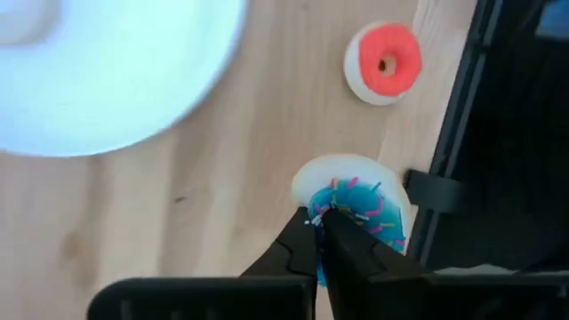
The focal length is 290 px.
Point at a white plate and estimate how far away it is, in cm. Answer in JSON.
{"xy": [101, 84], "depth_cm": 15.8}
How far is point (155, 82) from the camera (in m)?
0.162
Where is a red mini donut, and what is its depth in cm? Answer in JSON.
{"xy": [389, 41], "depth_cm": 17.4}
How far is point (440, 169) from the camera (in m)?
0.218
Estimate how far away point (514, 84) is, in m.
0.218
